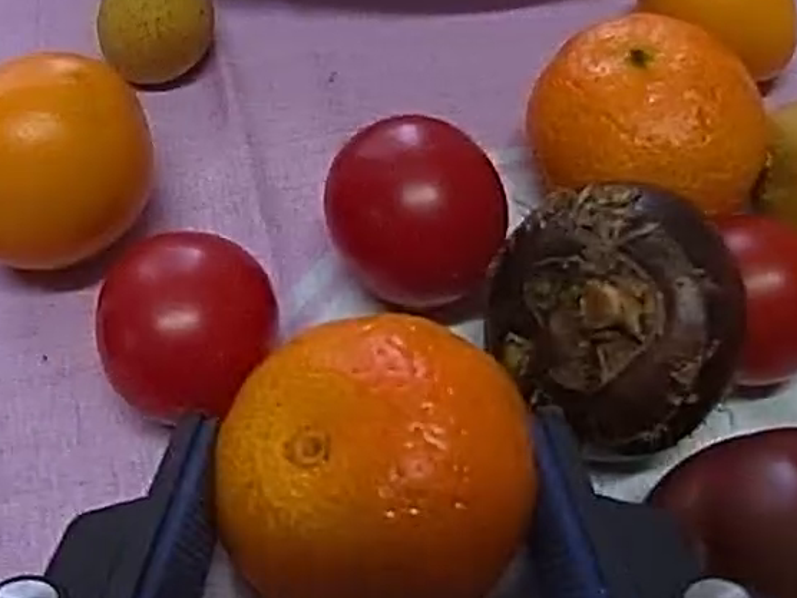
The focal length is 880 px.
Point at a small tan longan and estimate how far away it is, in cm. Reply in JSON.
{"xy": [154, 23], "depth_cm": 17.2}
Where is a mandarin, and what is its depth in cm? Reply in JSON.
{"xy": [376, 473], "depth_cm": 9.9}
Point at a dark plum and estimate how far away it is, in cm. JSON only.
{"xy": [787, 539], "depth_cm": 9.3}
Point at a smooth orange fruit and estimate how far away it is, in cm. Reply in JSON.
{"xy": [42, 162], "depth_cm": 13.5}
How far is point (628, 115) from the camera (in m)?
0.142
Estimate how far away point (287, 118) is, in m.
0.178
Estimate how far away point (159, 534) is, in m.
0.092
